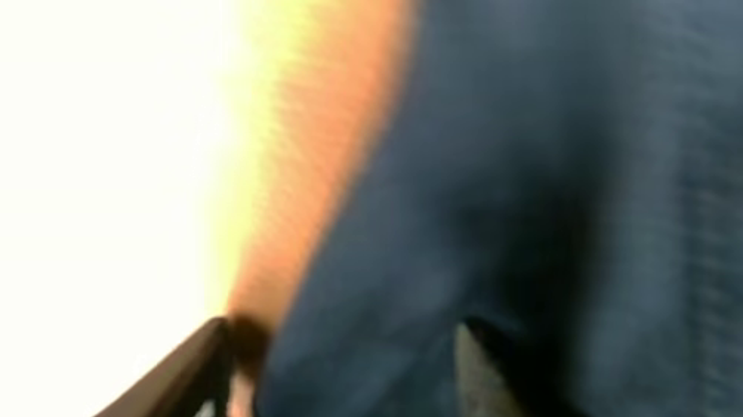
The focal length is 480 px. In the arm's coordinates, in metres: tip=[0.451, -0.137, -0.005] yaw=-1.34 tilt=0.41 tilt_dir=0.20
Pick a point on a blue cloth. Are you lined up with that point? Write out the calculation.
Blue cloth: at (580, 209)
Where the gripper would land: (342, 331)
Gap right in the picture ≈ 0.051 m
Gap up in the picture ≈ 0.026 m
Picture right, in the arm's axes = (cos(yaw), sin(yaw)) = (cos(-1.34), sin(-1.34)) = (0.229, -0.973)
Picture up, in the arm's axes = (-sin(yaw), cos(yaw)) = (0.973, 0.229)
Move = gap right · picture right + gap up · picture up = 0.051 · (0.229, -0.973) + 0.026 · (0.973, 0.229) = (0.037, -0.044) m
Target = tip + move = (0.451, -0.137) + (0.037, -0.044) = (0.488, -0.181) m
Length of the move = √(0.037² + (-0.044)²) = 0.057 m
Lined up (within 0.02 m)? 0.057 ≥ 0.02, so no
